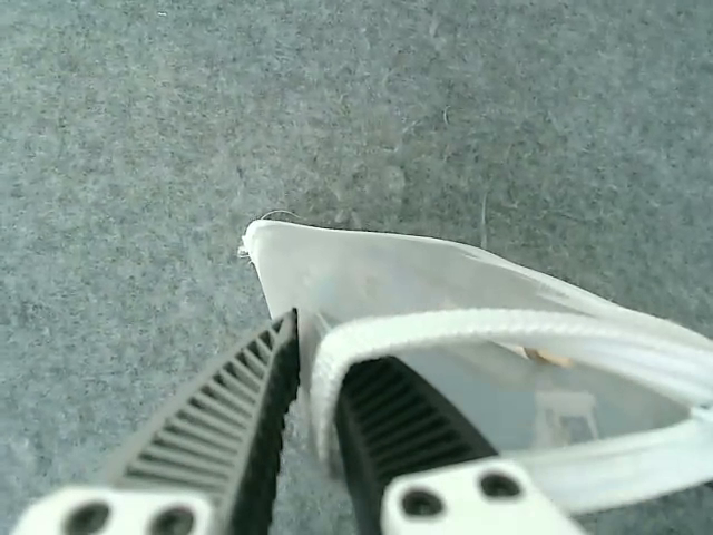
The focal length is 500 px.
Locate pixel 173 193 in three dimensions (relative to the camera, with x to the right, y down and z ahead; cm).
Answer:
(-10.4, -4.5, 28.7)

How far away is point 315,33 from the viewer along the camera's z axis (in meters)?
0.299

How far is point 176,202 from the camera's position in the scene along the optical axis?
287mm

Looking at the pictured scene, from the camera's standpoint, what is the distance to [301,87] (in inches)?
11.68

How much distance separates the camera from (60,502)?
0.073m

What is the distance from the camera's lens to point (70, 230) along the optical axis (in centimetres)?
28.1

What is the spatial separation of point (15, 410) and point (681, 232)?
1.312 feet

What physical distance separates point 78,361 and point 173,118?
0.145 meters

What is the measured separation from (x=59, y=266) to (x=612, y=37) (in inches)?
14.06

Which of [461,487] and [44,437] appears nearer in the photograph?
[461,487]

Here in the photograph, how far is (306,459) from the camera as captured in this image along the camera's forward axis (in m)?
0.284

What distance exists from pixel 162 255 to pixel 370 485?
234 mm

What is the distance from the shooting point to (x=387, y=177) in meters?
0.298

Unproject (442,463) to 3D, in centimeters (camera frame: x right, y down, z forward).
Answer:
(1.5, 3.2, 8.5)

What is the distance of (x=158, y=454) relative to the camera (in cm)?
8.6

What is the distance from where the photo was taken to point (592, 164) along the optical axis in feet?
1.017

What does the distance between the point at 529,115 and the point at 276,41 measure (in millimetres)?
158

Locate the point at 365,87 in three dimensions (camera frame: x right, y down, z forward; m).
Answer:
(0.006, -0.110, 0.300)

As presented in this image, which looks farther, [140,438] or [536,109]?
[536,109]

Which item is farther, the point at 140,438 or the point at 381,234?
the point at 381,234

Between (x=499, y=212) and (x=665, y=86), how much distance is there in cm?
13.7
